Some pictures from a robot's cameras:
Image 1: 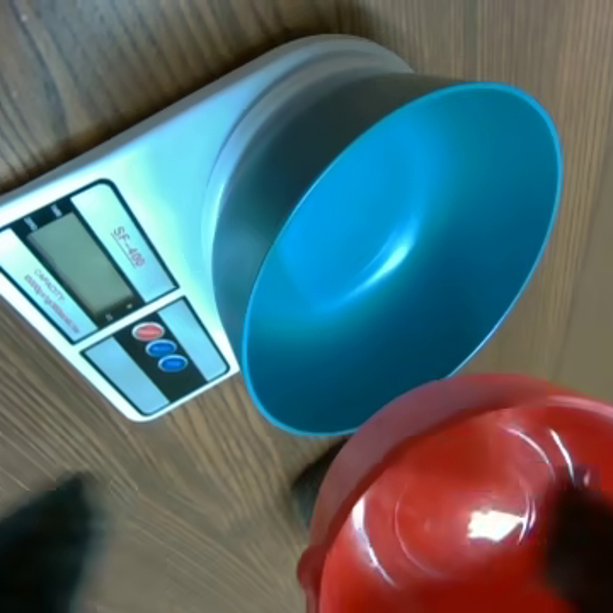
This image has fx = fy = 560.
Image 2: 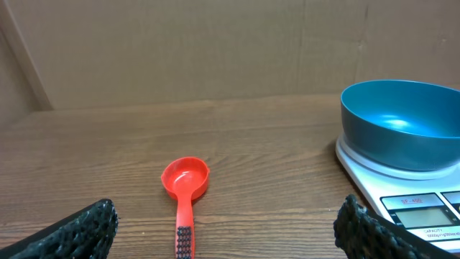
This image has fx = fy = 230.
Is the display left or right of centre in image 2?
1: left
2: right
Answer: 2
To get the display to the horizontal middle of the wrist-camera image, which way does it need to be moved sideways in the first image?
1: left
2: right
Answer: 2
